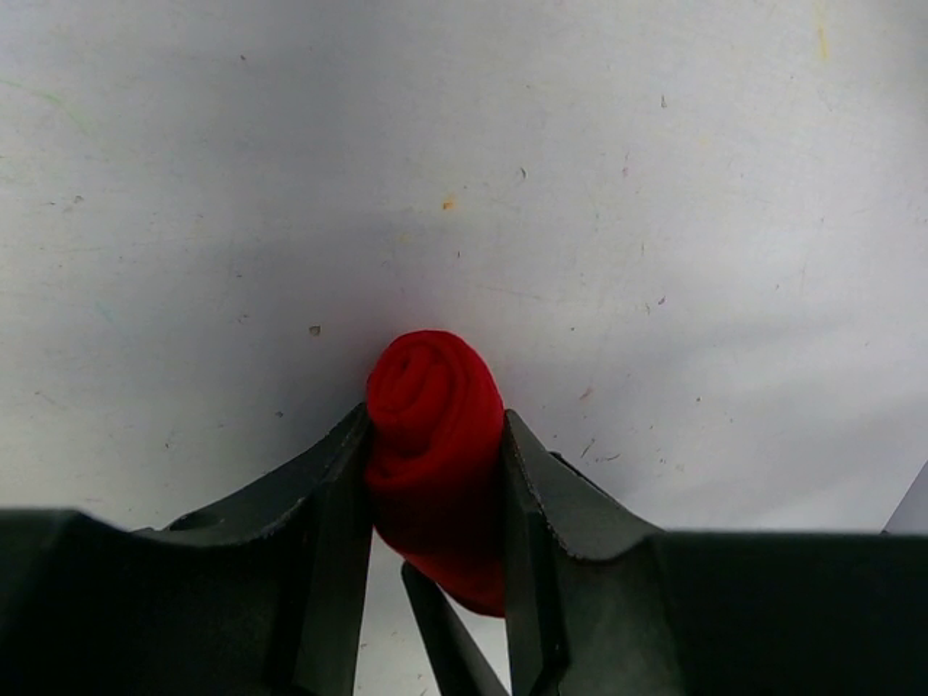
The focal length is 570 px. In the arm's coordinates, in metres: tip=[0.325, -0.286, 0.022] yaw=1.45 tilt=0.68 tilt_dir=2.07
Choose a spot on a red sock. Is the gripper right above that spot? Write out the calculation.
Red sock: at (432, 482)
Going straight down, the gripper lands at: (416, 396)
Gap right in the picture ≈ -0.017 m, after correcting for the viewing angle (in raw pixels, the point is right of the landing spot)
Gap up in the picture ≈ 0.006 m, after correcting for the viewing angle (in raw pixels, the point is below the landing spot)
Picture right, in the arm's axes = (cos(yaw), sin(yaw)) = (cos(1.45), sin(1.45)) = (0.121, 0.993)
Picture up, in the arm's axes = (-sin(yaw), cos(yaw)) = (-0.993, 0.121)
Move = gap right × picture right + gap up × picture up = -0.017 × (0.121, 0.993) + 0.006 × (-0.993, 0.121) = (-0.008, -0.016) m
Goal = tip + move = (0.325, -0.286) + (-0.008, -0.016) = (0.317, -0.302) m
Distance to move = √((-0.008)² + (-0.016)²) = 0.018 m
Lined up (within 0.02 m)? 0.018 < 0.02, so yes
